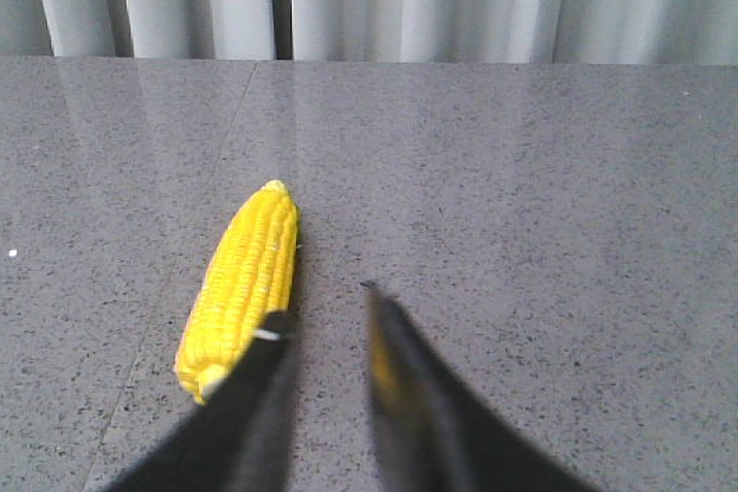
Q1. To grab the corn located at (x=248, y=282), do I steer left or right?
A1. Hmm, left.

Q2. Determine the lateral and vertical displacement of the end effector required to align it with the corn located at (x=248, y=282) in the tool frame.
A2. Move 1.7 inches to the left and 4.2 inches down.

